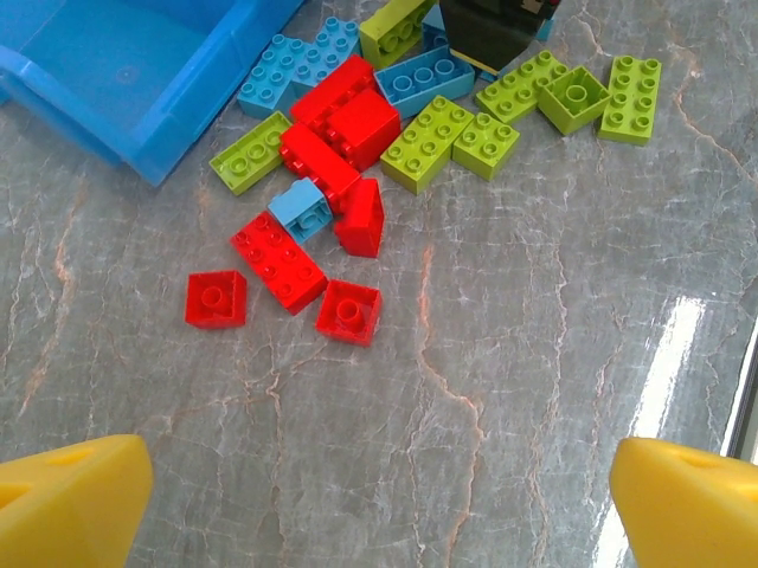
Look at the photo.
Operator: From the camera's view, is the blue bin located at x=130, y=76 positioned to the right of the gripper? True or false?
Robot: False.
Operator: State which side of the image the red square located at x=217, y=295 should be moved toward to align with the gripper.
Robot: Right.
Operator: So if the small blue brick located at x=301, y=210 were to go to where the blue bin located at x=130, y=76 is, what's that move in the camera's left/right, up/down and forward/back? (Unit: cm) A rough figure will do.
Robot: 16 centimetres to the left, 13 centimetres up, 9 centimetres forward.
